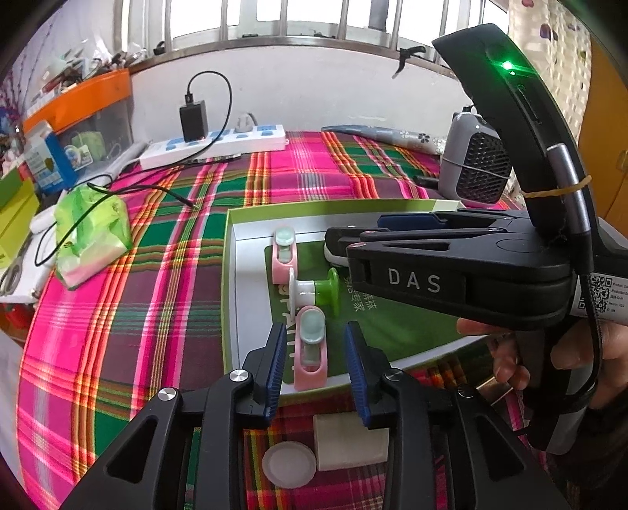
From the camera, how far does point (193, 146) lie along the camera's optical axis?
0.314 metres

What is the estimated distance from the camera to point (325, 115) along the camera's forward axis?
0.521 meters

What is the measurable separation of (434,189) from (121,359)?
1.324 feet

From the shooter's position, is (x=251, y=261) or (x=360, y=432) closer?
(x=360, y=432)

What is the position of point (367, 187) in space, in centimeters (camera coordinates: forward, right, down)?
(28.3, 6.8, -9.8)

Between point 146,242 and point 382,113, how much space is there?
0.613 metres

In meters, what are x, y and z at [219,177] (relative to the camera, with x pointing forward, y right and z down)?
(0.290, -0.125, -0.120)

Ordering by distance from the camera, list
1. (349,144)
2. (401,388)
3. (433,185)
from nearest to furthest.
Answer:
1. (401,388)
2. (433,185)
3. (349,144)

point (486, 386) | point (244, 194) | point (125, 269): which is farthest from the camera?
point (244, 194)

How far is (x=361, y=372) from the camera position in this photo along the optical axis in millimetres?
80

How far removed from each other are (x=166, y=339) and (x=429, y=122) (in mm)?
761

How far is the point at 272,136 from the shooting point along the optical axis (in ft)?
1.108

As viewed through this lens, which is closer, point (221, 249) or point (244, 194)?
point (221, 249)

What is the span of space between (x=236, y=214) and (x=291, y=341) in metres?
0.110

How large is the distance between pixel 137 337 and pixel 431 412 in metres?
0.187

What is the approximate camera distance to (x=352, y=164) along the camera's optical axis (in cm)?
33.7

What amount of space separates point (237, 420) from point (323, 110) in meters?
0.629

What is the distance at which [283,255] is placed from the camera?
176 mm

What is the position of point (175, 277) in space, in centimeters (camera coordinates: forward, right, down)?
(17.9, -11.5, 0.8)

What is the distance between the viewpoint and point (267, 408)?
69 millimetres

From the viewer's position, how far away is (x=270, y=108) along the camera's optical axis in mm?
487

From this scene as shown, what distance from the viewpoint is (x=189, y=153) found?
0.318 m

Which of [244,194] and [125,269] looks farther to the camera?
[244,194]
